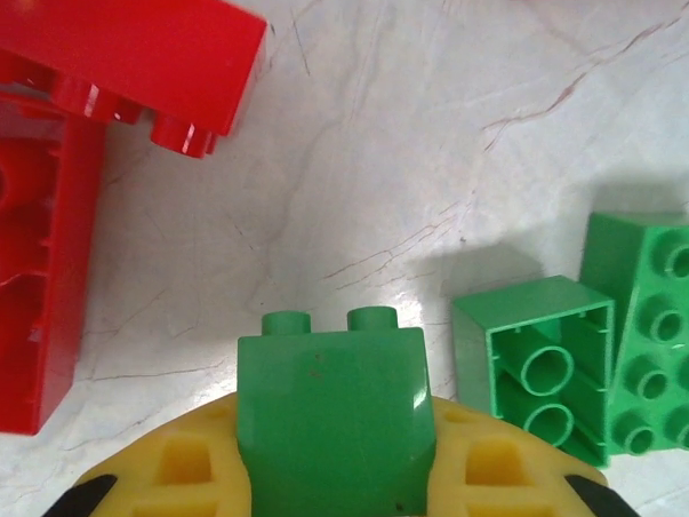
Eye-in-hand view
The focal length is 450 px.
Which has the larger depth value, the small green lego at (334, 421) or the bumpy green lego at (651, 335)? the bumpy green lego
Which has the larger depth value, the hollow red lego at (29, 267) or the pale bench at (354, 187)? the pale bench
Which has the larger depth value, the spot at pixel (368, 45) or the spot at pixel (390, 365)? the spot at pixel (368, 45)
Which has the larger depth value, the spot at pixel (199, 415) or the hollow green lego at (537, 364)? the hollow green lego at (537, 364)
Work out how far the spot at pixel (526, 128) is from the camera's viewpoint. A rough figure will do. 11 centimeters
